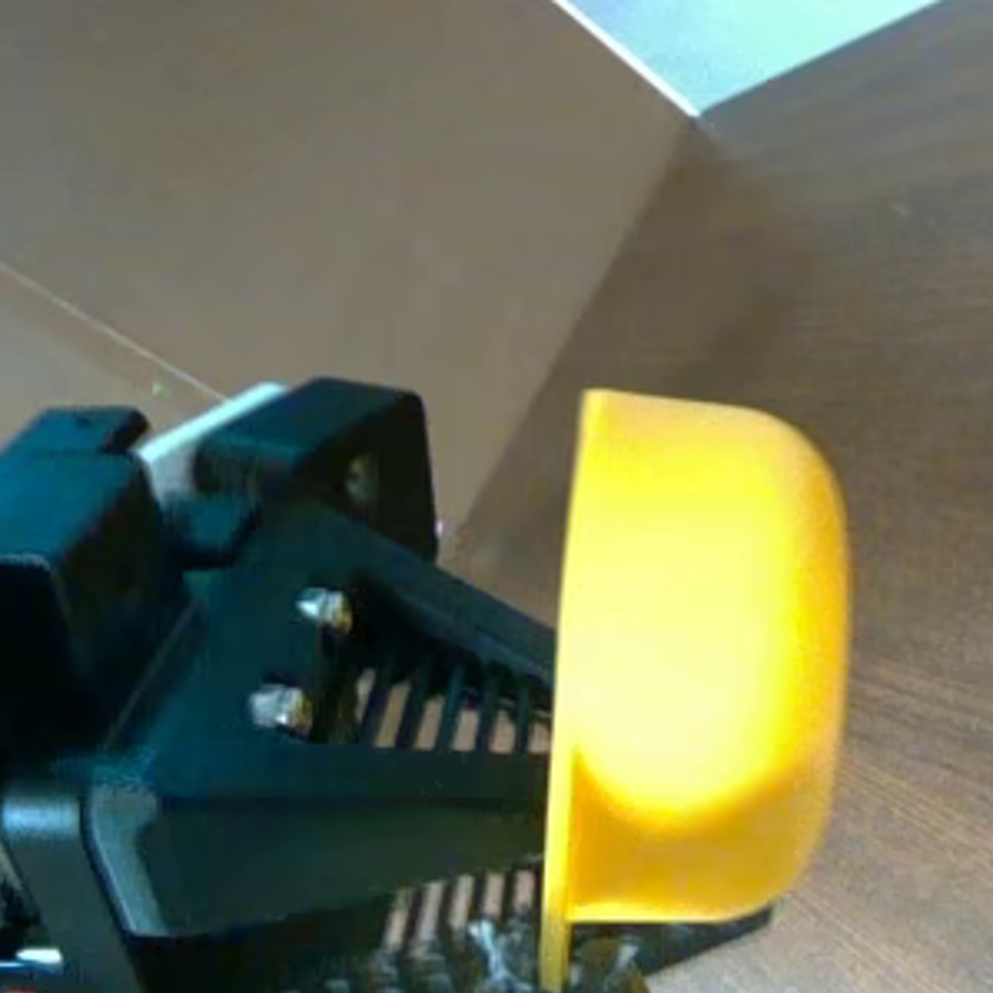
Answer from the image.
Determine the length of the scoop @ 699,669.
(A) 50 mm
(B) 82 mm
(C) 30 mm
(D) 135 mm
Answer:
A
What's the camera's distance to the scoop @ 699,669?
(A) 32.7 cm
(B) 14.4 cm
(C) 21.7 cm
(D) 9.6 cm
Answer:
D
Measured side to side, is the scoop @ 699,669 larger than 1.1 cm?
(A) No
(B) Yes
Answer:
B
